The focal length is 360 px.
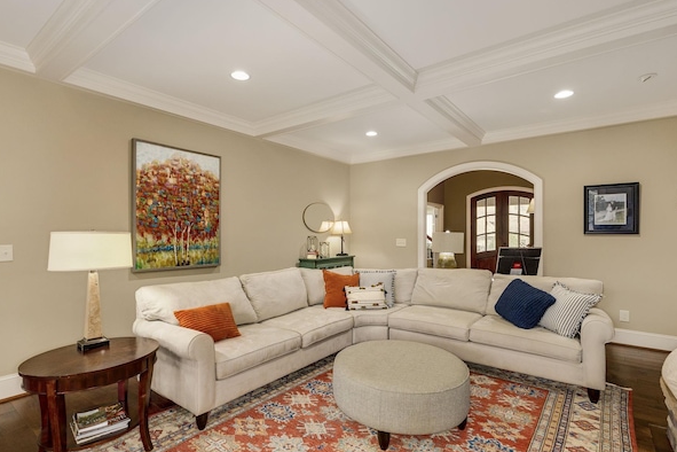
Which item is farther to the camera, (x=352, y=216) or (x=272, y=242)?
(x=352, y=216)

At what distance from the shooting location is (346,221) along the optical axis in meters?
6.09

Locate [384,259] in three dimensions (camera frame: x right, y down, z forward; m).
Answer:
(0.77, 0.57, 6.02)

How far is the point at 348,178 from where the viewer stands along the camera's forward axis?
21.0 feet

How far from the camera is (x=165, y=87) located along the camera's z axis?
11.3ft

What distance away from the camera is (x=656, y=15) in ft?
7.17

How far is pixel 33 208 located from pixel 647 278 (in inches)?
237

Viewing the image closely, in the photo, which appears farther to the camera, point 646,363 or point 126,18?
point 646,363

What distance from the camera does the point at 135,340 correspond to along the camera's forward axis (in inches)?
93.8

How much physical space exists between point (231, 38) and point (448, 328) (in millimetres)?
2955

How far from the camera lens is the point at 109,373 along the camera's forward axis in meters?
1.92

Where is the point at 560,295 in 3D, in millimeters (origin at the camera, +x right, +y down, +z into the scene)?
(1909, 596, 3053)

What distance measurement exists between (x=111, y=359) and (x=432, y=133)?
4372 millimetres

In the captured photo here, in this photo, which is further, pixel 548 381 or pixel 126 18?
pixel 548 381

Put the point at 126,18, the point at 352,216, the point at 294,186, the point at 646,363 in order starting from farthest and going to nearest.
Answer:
the point at 352,216 > the point at 294,186 > the point at 646,363 > the point at 126,18

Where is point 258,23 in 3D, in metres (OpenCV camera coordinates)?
(-0.53, -1.33, 2.39)

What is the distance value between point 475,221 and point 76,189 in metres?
7.18

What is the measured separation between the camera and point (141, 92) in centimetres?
348

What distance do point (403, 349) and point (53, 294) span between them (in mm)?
2923

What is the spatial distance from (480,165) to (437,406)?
3.88 m

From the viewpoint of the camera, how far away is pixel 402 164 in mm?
5811

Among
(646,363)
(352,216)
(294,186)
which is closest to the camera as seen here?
(646,363)

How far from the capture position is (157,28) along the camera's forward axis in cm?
246
